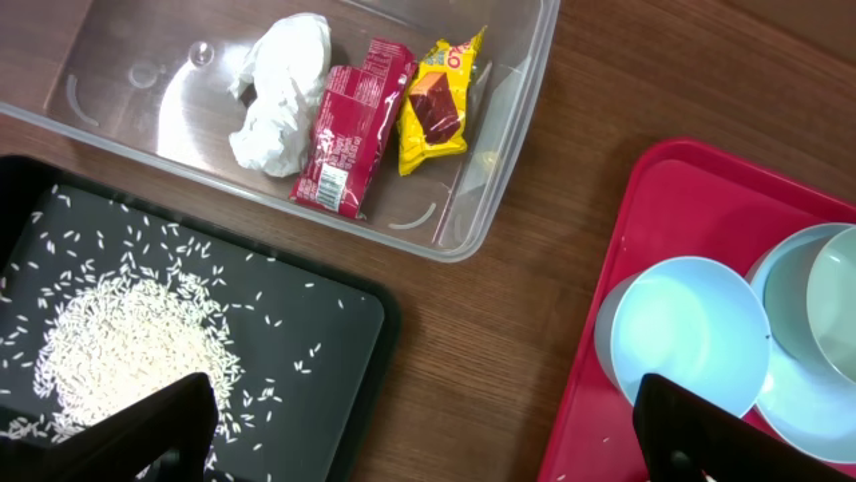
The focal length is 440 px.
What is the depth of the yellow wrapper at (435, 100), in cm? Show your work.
Real span ~ 4.0 cm
Endpoints: (407, 96), (466, 105)
Span in pixels = sqrt((466 - 407)**2 + (105 - 96)**2) = 60 px
Distance from the camera = focal length * real span / span in pixels = 440 * 4.0 / 60 = 29.3 cm
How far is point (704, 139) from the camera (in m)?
0.356
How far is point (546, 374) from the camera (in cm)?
32.7
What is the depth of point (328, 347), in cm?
30.5
